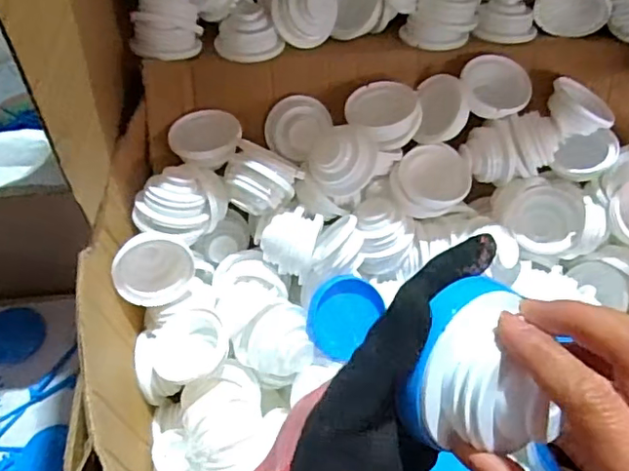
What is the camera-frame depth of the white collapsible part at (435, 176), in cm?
58.8
